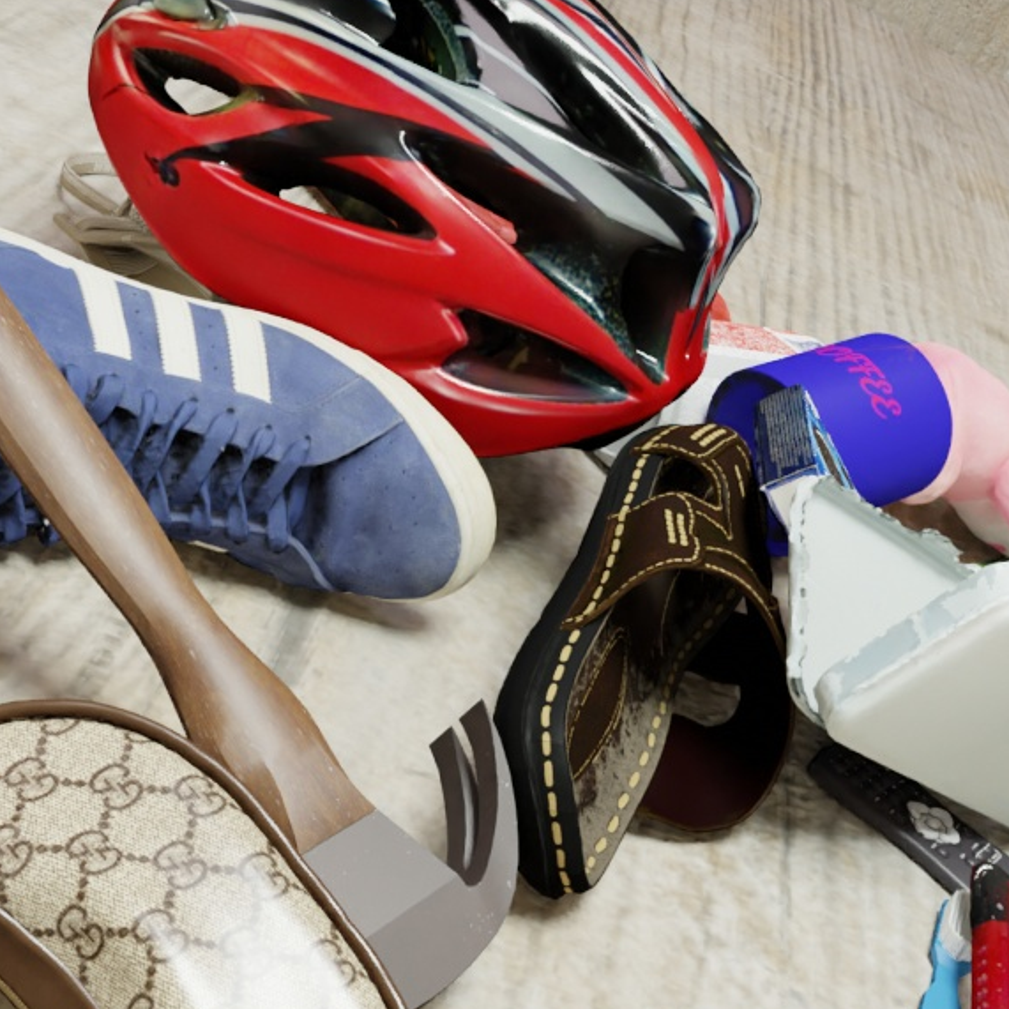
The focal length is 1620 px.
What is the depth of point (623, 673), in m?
0.547
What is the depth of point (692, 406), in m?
0.770
